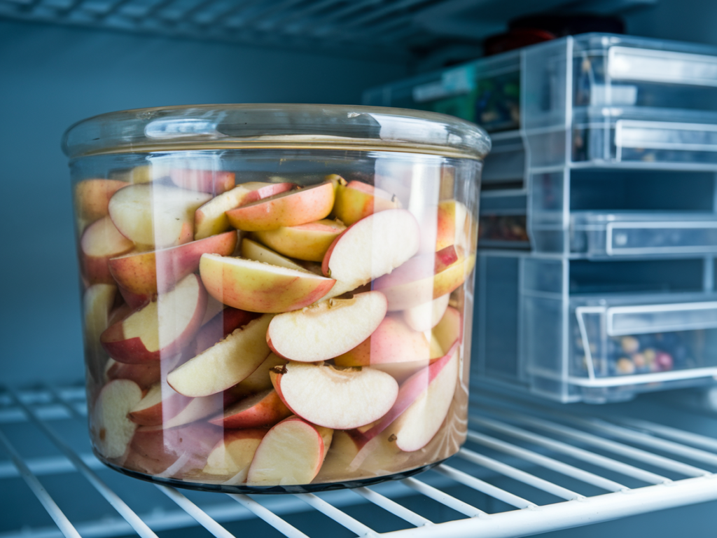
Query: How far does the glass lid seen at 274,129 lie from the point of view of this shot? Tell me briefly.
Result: From the lens, the glass lid seen at 274,129 is about 557 mm away.
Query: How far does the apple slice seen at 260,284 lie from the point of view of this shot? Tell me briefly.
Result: From the lens, the apple slice seen at 260,284 is about 541 mm away.
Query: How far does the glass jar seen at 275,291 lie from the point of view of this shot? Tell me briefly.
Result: From the lens, the glass jar seen at 275,291 is about 543 mm away.
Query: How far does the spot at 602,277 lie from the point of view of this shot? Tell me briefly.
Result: From the lens, the spot at 602,277 is about 815 mm away.
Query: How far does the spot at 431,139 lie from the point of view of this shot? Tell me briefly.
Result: From the lens, the spot at 431,139 is about 587 mm away.
